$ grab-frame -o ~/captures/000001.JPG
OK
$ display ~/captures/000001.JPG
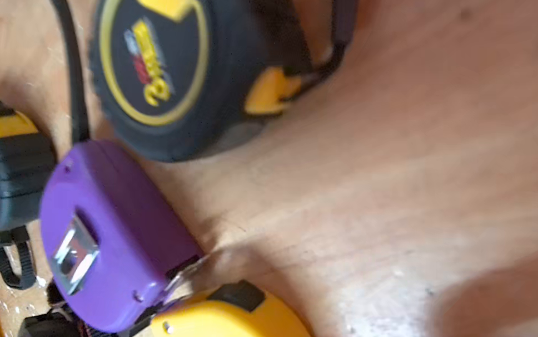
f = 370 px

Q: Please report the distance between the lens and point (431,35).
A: ~99 mm
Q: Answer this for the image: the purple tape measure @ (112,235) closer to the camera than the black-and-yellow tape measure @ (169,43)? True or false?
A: false
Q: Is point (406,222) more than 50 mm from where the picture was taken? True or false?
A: true
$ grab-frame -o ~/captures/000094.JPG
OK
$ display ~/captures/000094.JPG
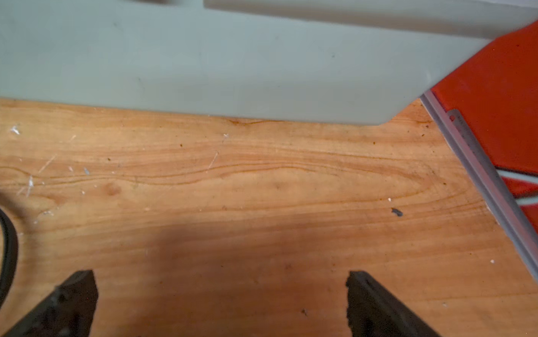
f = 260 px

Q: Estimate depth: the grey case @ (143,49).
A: ~117 mm
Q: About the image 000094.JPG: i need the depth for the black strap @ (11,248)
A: ~113 mm
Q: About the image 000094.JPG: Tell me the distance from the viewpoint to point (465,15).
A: ~125 mm
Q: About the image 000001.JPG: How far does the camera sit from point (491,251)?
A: ~100 mm
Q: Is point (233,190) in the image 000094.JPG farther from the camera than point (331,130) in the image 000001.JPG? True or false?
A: true
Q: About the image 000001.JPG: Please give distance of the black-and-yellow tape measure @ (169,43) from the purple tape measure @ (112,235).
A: ~74 mm
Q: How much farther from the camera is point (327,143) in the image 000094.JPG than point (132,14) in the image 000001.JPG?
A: 107 mm
